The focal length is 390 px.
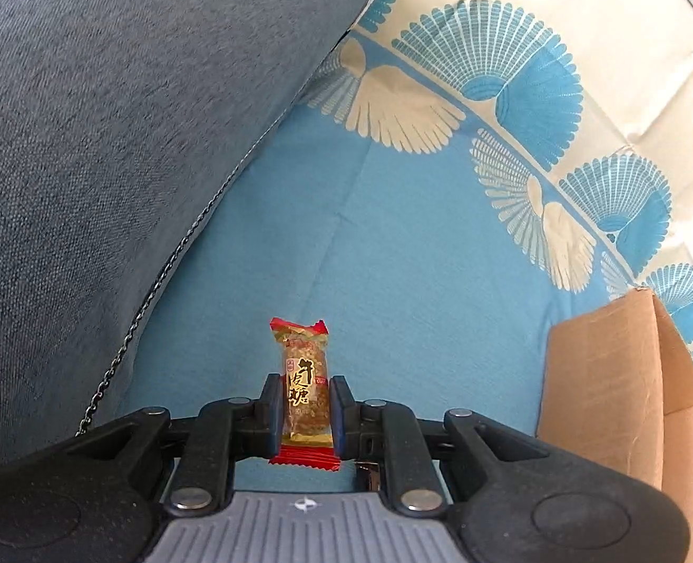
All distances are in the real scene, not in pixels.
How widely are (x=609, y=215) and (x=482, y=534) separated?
0.62 metres

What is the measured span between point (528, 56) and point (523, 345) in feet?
1.15

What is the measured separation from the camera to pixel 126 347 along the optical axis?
16.0cm

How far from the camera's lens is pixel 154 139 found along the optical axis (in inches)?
4.12

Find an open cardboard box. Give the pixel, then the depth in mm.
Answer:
[626,391], 253 mm

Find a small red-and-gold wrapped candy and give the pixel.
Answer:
(303, 386)

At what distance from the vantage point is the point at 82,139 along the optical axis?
78 mm

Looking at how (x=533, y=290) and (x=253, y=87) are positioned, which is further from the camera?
(x=533, y=290)

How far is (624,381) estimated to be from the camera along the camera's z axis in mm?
262

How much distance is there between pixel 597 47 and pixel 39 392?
0.61 metres

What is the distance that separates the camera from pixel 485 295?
359 millimetres

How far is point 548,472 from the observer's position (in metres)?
0.06

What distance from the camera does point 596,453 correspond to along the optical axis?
9.64 inches

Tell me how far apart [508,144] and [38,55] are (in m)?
0.52

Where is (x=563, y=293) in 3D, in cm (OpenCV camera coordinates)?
(27.2, 1.3, 43.6)

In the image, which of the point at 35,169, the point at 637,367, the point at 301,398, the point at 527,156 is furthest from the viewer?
the point at 527,156

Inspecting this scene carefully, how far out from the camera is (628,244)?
53.5cm

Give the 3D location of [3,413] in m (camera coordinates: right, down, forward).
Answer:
(-0.081, 0.032, 0.063)

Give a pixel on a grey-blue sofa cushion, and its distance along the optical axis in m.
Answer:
(84,149), 0.079 m

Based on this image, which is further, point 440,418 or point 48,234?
point 440,418
